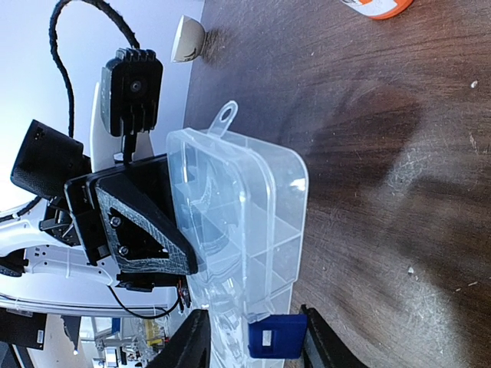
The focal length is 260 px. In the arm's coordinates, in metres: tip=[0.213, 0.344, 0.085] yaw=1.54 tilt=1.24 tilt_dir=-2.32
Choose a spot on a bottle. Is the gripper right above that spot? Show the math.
Bottle: pixel (382, 11)
Where the gripper would land: (374, 294)
Error right in the image: about 0.051 m
Error up in the image: about 0.147 m
Image right, in the arm's axes = (cos(yaw), sin(yaw)) = (cos(1.54), sin(1.54)) = (0.031, 1.000)
Image up, in the arm's axes = (-sin(yaw), cos(yaw)) = (-1.000, 0.031)
Move = error right * image right + error up * image up = 0.051 * (0.031, 1.000) + 0.147 * (-1.000, 0.031) = (-0.145, 0.056) m
Target = tip + move = (0.213, 0.344) + (-0.145, 0.056) = (0.068, 0.400) m
Distance to move = sqrt((-0.145)^2 + 0.056^2) = 0.155 m
Lined up (within 0.02 m)? 0.155 >= 0.02, so no
